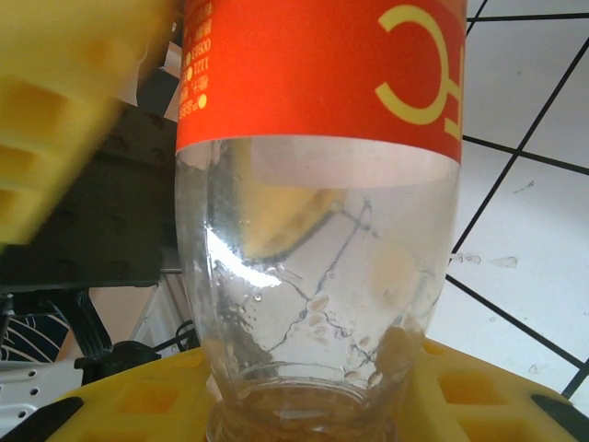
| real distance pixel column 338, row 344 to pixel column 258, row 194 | 29mm. |
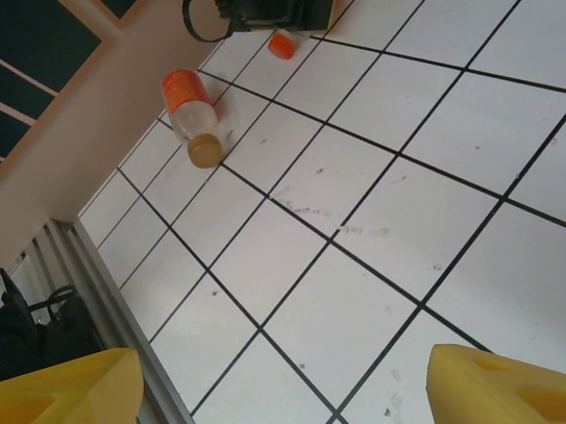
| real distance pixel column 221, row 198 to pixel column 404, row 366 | 274mm. |
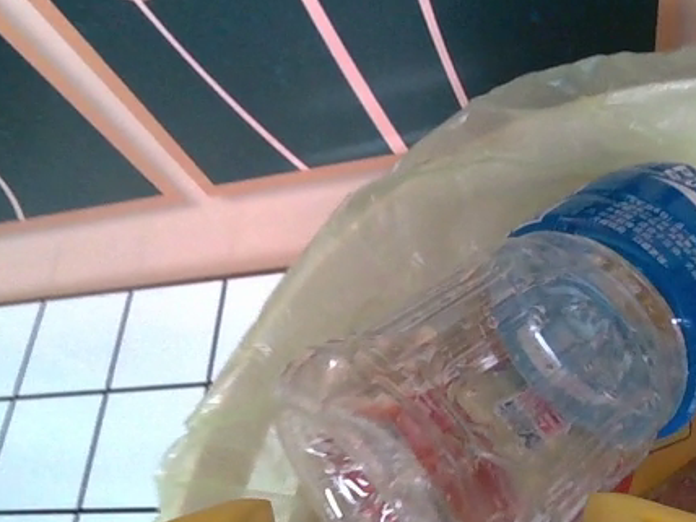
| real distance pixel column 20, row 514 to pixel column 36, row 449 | 53mm. |
